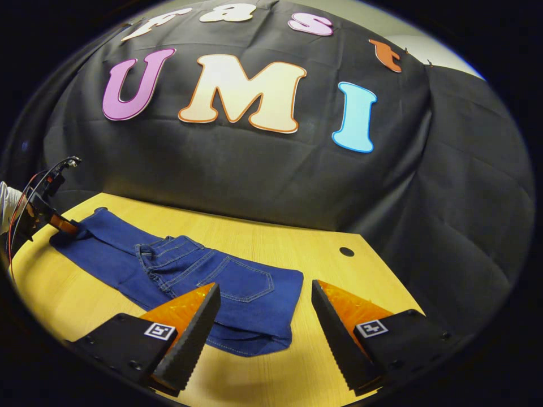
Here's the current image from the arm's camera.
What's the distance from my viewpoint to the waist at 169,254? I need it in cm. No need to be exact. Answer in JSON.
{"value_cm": 31}
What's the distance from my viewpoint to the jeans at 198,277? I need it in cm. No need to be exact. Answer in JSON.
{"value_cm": 29}
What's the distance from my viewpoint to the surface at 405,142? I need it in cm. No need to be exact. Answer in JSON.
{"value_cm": 57}
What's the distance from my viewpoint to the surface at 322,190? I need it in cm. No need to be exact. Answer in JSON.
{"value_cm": 62}
